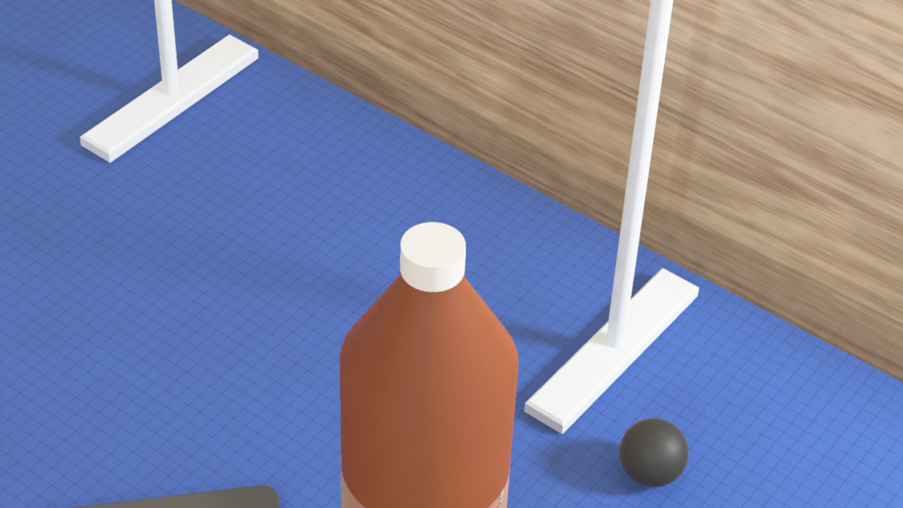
In camera coordinates, the ball near (x=653, y=452) has a depth of 113 cm.
Seen from the camera, of the surface at (x=414, y=304) and the surface at (x=877, y=218) the further one is the surface at (x=877, y=218).
The direct distance between the ball near (x=653, y=452) and the surface at (x=414, y=304) works out to 31 cm.
In camera coordinates, the bottle near (x=427, y=388) has a depth of 88 cm.
Seen from the camera, the surface at (x=130, y=240) lies at a depth of 130 cm.
